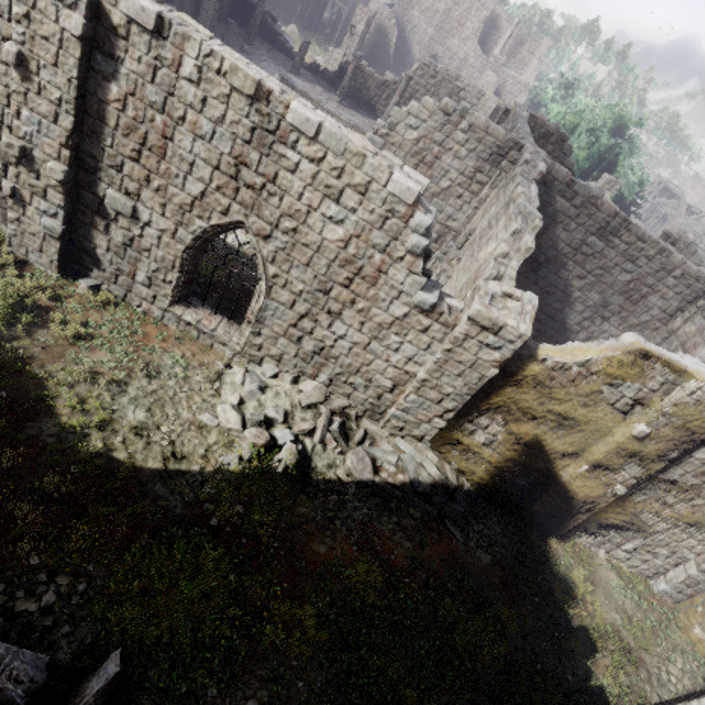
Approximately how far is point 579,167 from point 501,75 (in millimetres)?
20373

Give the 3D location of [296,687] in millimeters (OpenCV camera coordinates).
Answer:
(-893, 5497, 8016)

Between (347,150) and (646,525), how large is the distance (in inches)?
484

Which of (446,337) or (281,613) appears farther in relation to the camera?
(446,337)

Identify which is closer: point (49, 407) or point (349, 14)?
point (49, 407)

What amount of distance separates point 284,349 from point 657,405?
8791mm

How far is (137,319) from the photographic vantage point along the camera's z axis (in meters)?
12.5

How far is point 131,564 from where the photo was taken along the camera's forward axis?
823 cm

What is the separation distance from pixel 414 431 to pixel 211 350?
5660mm

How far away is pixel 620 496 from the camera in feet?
40.4

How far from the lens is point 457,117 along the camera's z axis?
1701 centimetres

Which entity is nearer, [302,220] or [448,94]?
[302,220]

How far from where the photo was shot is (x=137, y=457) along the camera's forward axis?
9.84m

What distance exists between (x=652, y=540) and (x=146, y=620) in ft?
41.9

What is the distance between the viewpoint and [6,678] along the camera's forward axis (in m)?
6.22

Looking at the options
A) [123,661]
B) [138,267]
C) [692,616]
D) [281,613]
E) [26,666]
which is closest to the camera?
[26,666]

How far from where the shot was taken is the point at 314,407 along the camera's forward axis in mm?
12210

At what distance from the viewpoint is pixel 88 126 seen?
10260mm

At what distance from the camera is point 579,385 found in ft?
34.7

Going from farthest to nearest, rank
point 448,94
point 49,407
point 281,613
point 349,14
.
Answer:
point 349,14, point 448,94, point 49,407, point 281,613

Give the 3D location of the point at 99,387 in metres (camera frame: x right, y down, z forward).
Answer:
(-5.23, 0.73, 10.56)

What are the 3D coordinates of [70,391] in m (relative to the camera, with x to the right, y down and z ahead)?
(-5.64, 0.80, 10.27)

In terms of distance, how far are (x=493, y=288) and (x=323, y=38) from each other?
6212 centimetres
